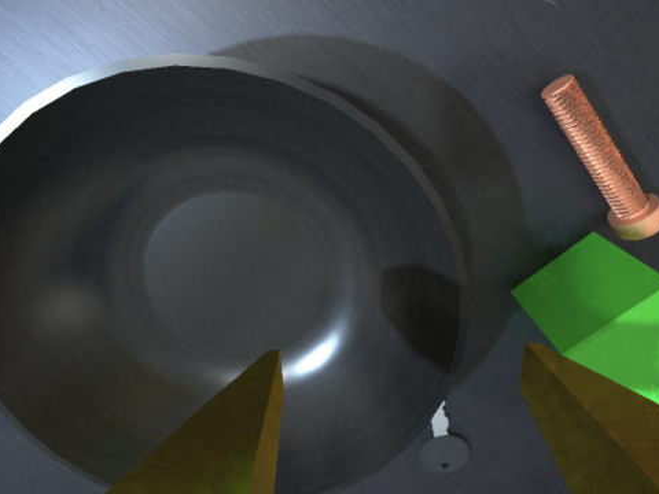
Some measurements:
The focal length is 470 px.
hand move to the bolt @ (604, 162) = Right by 7.9 cm, up by 5.1 cm and forward by 5.4 cm.
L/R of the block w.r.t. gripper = Right.
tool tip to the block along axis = 1.9 cm.
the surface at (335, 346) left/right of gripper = Left.
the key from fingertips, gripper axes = Right by 3.6 cm, down by 9.4 cm and forward by 6.5 cm.
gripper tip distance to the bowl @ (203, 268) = 9.7 cm.
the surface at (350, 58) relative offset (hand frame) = Left by 1.4 cm, up by 8.6 cm and forward by 6.6 cm.
